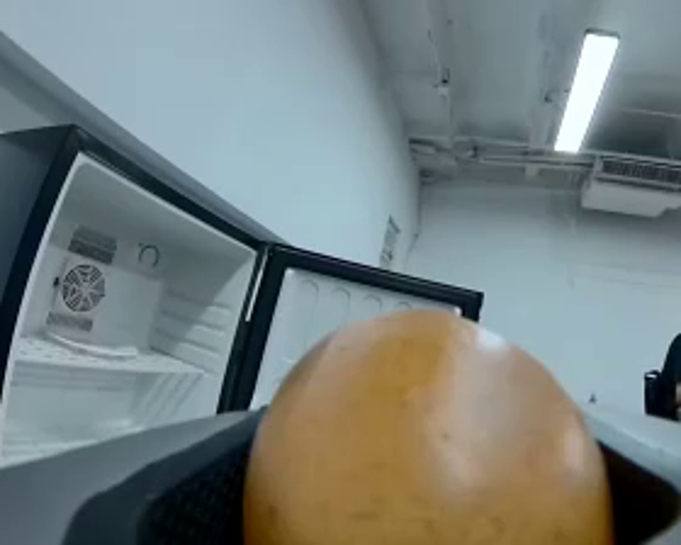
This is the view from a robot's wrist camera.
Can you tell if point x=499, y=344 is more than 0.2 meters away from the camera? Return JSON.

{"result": false}

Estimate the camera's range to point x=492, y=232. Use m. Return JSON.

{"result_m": 3.705}

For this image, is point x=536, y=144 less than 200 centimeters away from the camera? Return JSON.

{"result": false}

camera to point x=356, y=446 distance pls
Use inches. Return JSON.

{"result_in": 3.0}

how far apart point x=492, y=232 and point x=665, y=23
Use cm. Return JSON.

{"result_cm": 257.1}

